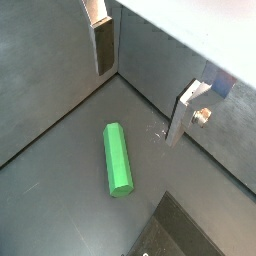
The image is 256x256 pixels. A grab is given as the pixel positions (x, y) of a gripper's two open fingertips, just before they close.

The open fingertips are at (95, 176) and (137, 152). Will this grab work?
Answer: Yes

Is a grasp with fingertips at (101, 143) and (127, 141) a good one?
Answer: Yes

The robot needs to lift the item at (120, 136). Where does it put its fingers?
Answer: [[101, 165], [133, 158]]

